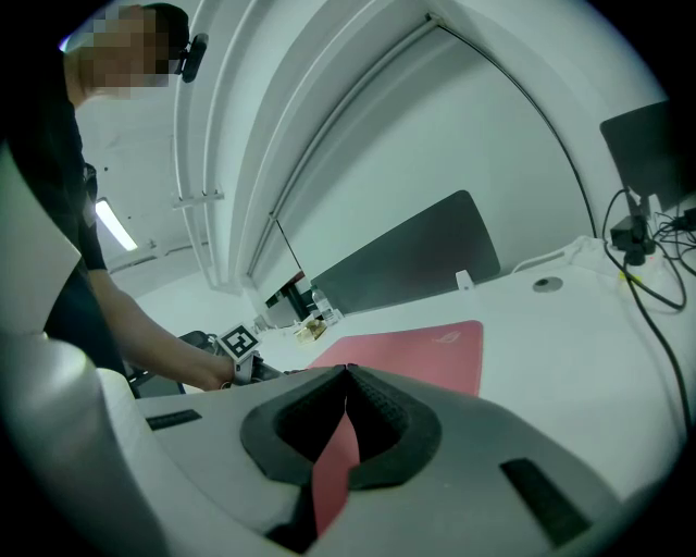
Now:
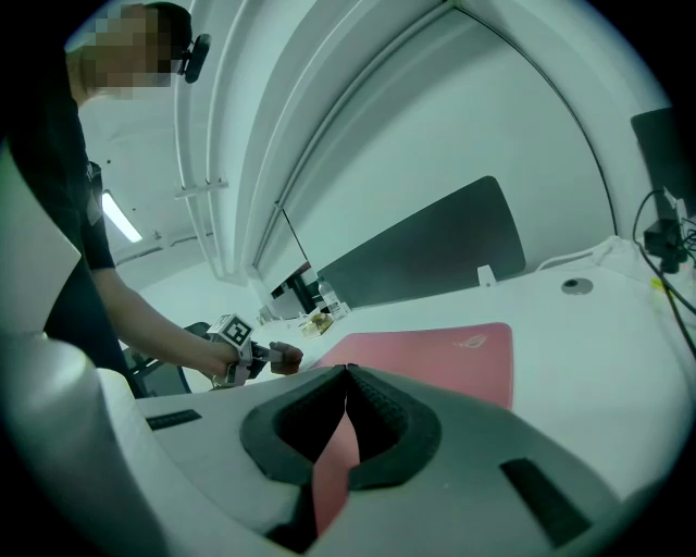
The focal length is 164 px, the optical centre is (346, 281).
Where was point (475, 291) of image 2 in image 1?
[455, 294]
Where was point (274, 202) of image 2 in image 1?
[268, 213]
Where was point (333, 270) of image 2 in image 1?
[326, 278]
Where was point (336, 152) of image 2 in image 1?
[328, 166]
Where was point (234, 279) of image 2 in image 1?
[228, 288]
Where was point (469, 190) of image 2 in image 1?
[446, 203]
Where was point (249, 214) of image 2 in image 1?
[244, 225]
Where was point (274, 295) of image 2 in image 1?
[268, 304]
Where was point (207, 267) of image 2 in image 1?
[201, 276]
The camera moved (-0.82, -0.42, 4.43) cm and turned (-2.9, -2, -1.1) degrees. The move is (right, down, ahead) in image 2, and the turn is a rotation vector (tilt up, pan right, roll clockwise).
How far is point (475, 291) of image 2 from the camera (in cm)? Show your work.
In image 1: (455, 294)
Lens distortion: too large to triangulate
Depth ≈ 36.9 cm
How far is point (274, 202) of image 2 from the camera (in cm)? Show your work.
In image 1: (268, 213)
Lens distortion: too large to triangulate
Depth ≈ 144.8 cm
